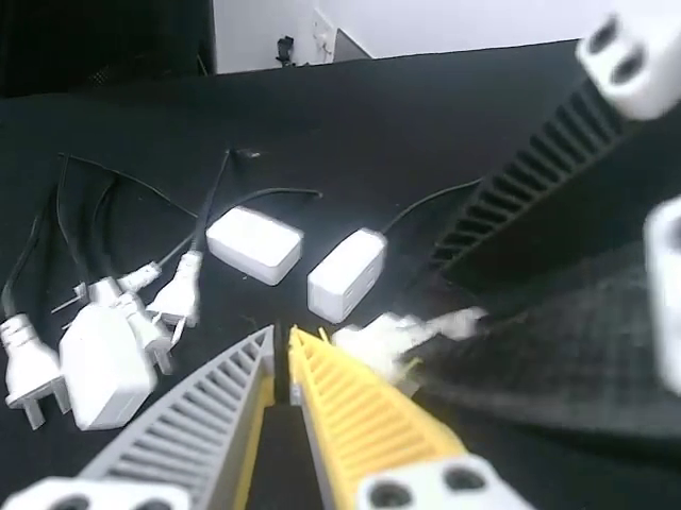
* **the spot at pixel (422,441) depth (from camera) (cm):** 7.8
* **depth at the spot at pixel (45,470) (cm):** 19.8
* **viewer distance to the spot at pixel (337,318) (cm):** 25.5
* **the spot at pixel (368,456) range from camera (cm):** 7.7
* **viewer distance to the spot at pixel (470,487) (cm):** 6.9
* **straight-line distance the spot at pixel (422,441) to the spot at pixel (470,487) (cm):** 1.0
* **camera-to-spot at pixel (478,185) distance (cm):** 35.2
